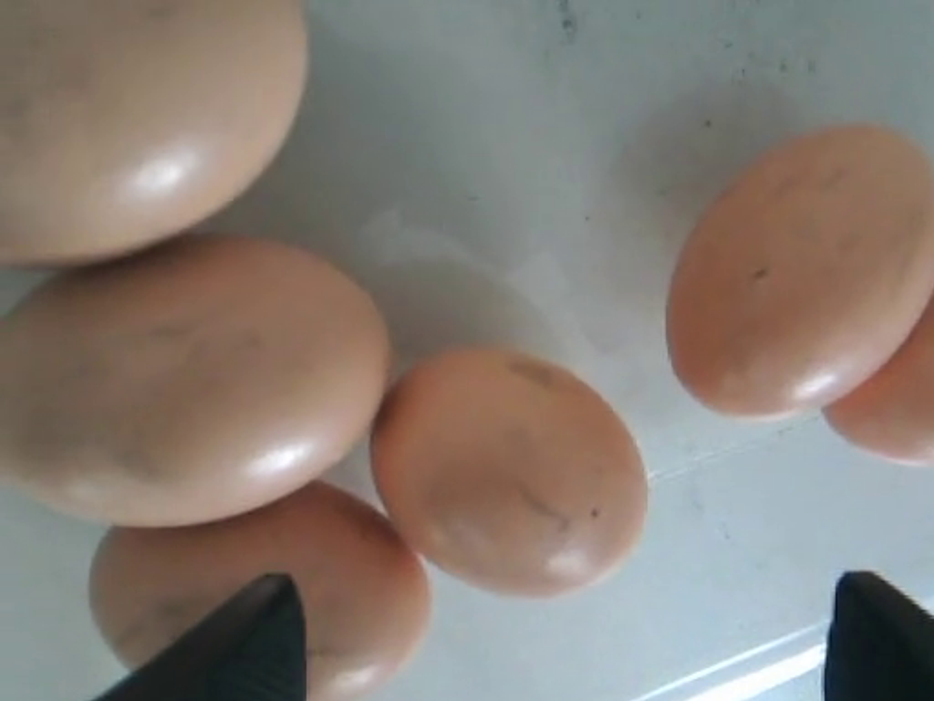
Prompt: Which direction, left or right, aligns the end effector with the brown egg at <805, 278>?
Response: Right!

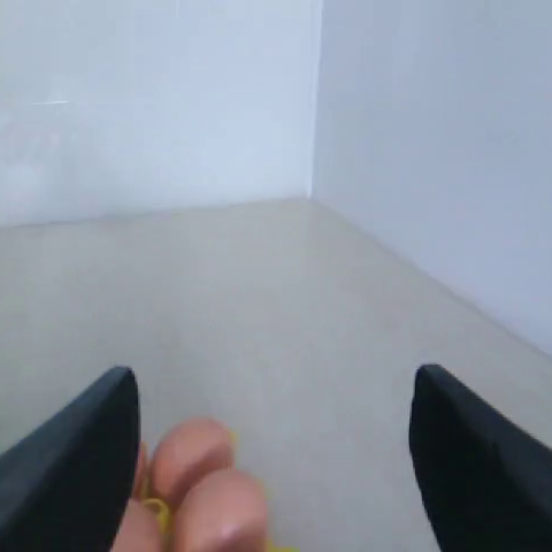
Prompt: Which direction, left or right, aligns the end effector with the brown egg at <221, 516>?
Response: Left!

